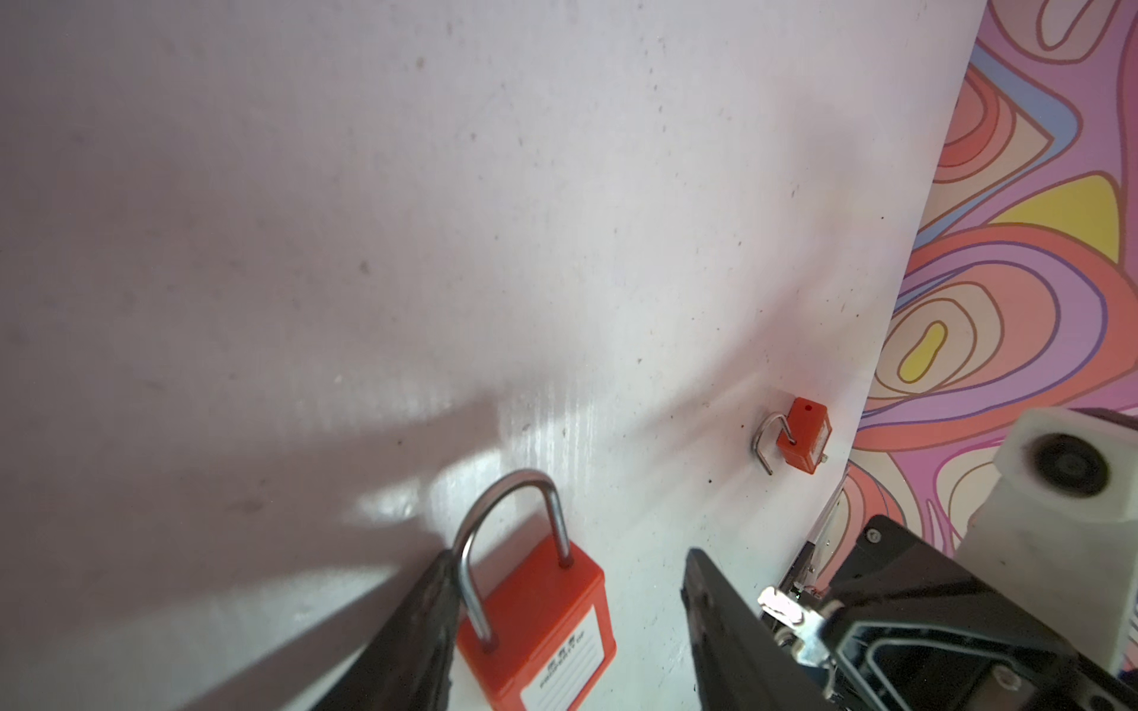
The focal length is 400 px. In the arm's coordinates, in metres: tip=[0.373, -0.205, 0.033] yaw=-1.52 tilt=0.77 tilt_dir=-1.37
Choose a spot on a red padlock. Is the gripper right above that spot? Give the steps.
Red padlock: at (541, 621)
Spot straight below the gripper: (511, 524)
Gap right in the picture ≈ -0.003 m
Gap up in the picture ≈ -0.018 m
Picture right, in the arm's axes = (cos(yaw), sin(yaw)) = (cos(-1.52), sin(-1.52)) = (0.051, -0.999)
Picture up, in the arm's axes = (-sin(yaw), cos(yaw)) = (0.999, 0.051)
Move = gap right × picture right + gap up × picture up = -0.003 × (0.051, -0.999) + (-0.018) × (0.999, 0.051) = (-0.018, 0.002) m
Goal = tip + move = (0.373, -0.205) + (-0.018, 0.002) = (0.355, -0.203) m
Length of the move = √((-0.018)² + 0.002²) = 0.018 m
Lined up (within 0.02 m)? 0.018 < 0.02, so yes
